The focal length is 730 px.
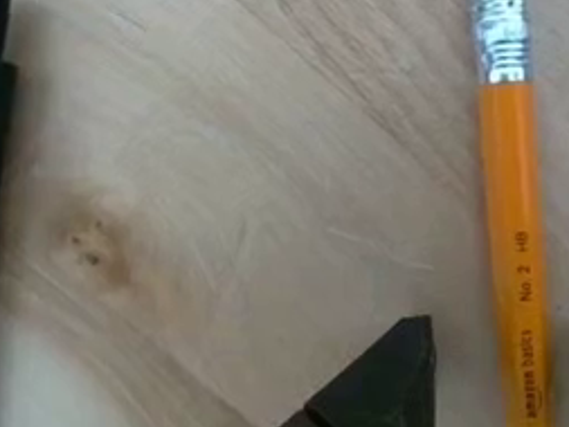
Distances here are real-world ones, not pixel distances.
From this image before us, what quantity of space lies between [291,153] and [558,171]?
0.038m

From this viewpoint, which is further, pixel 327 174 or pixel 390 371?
pixel 327 174

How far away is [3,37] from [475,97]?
66 mm

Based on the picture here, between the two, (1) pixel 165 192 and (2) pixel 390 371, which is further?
(1) pixel 165 192

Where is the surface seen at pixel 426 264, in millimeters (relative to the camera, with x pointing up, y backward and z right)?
(-7, -104, 21)

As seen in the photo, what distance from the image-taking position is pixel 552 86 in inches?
3.85

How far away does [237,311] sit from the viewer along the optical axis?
110 millimetres

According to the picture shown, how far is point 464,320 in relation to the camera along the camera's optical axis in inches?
4.07

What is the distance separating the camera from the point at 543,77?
9.8 centimetres

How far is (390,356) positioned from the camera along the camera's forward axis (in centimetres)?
8.8

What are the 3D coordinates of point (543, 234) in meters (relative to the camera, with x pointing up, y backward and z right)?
(-0.003, -0.100, 0.037)

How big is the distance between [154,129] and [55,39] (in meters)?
0.019

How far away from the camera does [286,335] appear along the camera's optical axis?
109mm

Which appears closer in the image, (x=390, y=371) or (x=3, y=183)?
(x=390, y=371)

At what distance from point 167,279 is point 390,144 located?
0.038 m

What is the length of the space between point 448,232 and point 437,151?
0.012m

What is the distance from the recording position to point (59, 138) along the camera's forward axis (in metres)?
0.113

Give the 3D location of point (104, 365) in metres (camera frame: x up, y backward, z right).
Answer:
(-0.022, -0.115, -0.026)

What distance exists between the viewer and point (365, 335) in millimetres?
107

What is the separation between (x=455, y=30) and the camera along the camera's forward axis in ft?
0.328
